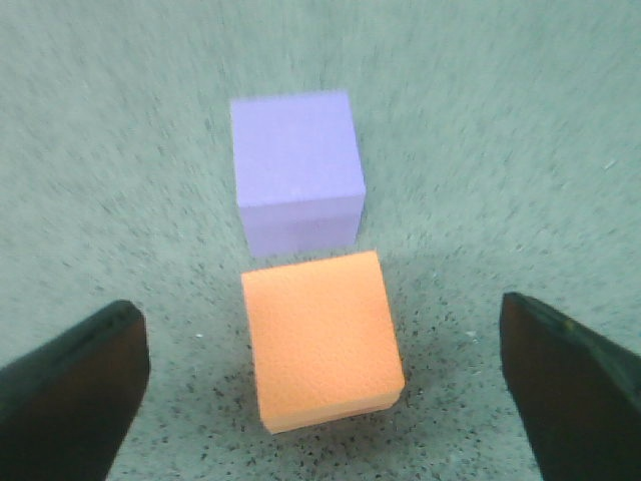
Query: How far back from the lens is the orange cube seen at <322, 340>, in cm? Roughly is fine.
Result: 18 centimetres
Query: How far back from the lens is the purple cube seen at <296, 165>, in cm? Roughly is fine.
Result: 22 centimetres
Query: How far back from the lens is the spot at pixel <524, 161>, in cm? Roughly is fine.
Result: 29 centimetres
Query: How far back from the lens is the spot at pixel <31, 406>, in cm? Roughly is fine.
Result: 7 centimetres
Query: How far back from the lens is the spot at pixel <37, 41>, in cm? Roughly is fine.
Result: 32 centimetres
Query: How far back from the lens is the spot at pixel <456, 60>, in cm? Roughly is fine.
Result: 32 centimetres
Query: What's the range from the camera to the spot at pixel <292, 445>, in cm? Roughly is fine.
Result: 22 centimetres
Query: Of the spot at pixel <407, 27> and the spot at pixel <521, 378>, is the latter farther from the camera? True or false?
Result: false
